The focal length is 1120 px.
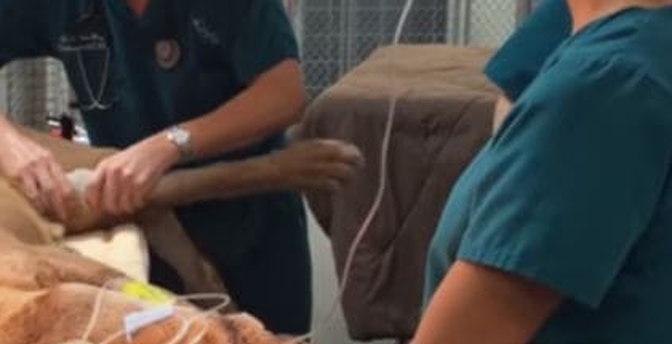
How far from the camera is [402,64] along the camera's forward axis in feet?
12.3

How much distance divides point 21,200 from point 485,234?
2.97 ft

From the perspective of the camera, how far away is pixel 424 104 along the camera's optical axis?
317 centimetres

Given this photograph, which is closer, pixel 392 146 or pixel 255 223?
pixel 255 223

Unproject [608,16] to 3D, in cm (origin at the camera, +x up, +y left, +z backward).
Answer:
(12, -21, -91)

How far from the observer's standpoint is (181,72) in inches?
68.7

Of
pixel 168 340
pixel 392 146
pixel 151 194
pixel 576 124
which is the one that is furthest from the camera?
pixel 392 146

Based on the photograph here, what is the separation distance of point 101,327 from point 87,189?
1.65 feet

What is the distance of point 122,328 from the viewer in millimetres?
1097

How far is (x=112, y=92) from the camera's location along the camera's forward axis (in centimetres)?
177

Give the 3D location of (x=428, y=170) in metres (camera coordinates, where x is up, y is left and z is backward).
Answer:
(0.01, -0.25, -3.18)

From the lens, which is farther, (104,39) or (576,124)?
(104,39)

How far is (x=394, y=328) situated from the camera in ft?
10.6

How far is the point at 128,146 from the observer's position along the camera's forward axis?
181cm

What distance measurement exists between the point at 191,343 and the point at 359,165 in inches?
31.7

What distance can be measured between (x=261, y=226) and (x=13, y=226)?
47cm

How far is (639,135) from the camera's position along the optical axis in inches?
33.8

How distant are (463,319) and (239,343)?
0.33 metres

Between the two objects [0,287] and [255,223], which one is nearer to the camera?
[0,287]

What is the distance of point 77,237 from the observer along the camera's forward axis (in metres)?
1.63

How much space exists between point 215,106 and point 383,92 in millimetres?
1528

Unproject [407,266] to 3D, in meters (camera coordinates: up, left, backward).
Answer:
(-0.26, -0.19, -3.17)

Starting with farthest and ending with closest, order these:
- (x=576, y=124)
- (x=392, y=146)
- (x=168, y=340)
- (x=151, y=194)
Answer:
1. (x=392, y=146)
2. (x=151, y=194)
3. (x=168, y=340)
4. (x=576, y=124)
